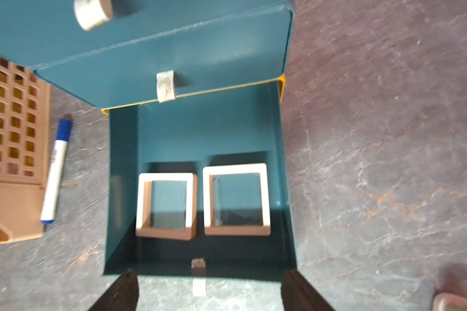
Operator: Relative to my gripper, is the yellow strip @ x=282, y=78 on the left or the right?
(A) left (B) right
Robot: B
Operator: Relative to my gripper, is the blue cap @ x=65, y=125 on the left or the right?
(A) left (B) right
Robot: A
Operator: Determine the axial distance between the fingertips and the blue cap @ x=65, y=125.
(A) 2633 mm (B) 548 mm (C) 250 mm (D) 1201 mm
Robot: C
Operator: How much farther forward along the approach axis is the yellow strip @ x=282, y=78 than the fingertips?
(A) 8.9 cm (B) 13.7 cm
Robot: B
